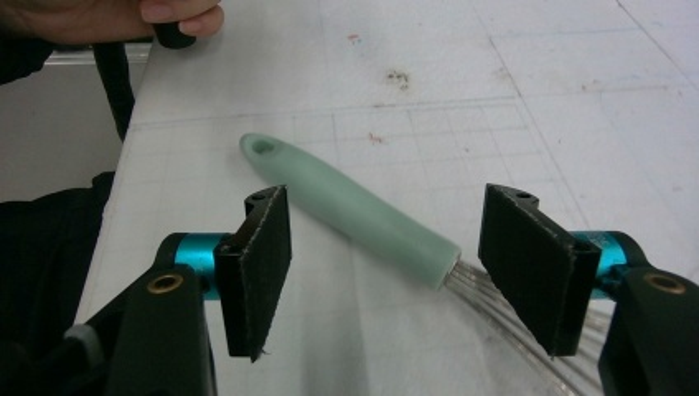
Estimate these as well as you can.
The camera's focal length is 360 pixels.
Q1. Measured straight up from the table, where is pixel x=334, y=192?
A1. Its height is 16 millimetres.

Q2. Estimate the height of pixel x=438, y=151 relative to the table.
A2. It's 0 millimetres up.

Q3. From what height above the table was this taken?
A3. The camera is at 160 millimetres.

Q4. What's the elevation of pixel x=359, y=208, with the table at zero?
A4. Its height is 16 millimetres.

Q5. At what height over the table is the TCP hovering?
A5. The tips are 61 millimetres up.

